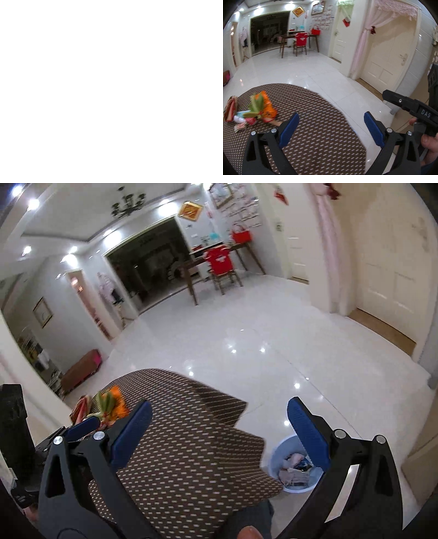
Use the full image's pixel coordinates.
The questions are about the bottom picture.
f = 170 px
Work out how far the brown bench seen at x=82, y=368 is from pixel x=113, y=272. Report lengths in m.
2.69
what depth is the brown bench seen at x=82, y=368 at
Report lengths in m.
2.46
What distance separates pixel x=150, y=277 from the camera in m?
4.40
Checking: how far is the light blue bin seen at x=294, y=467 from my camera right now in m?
0.60
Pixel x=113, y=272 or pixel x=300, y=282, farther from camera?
pixel x=113, y=272
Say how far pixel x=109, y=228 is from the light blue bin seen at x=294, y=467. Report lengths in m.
5.14
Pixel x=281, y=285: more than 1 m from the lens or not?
Yes
